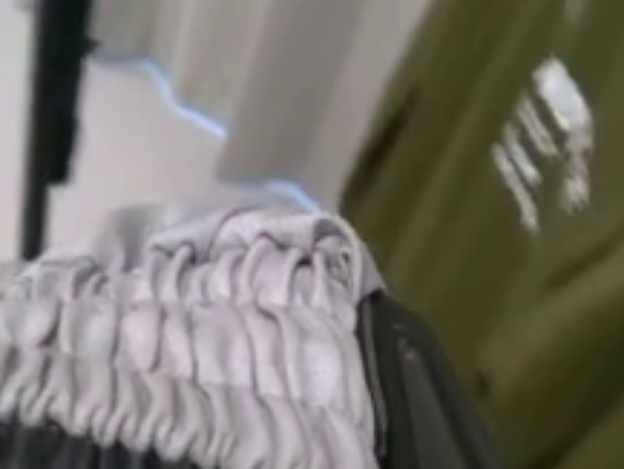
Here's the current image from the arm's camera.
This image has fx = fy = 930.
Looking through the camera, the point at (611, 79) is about 444 mm away.
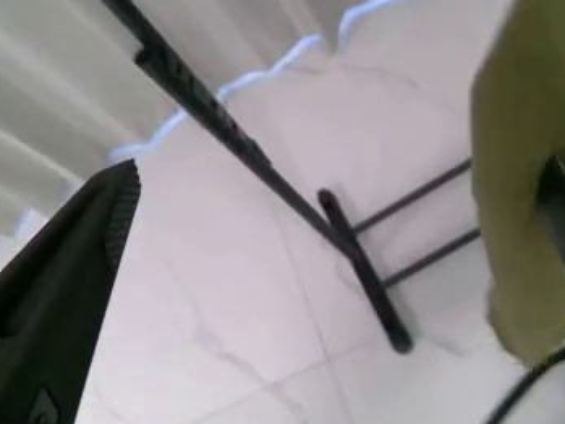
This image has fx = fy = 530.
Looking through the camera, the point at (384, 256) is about 1120 mm away.
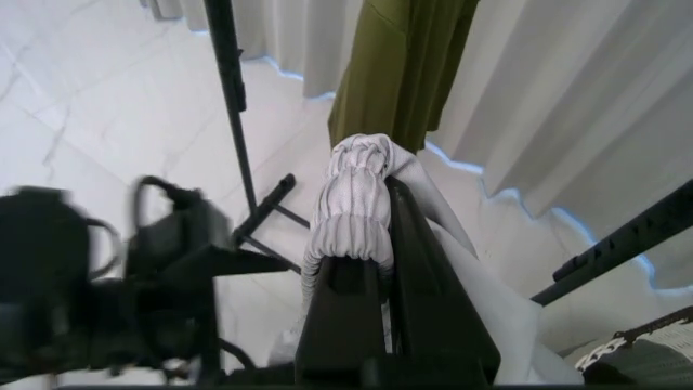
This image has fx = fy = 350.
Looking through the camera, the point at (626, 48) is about 805 mm away.
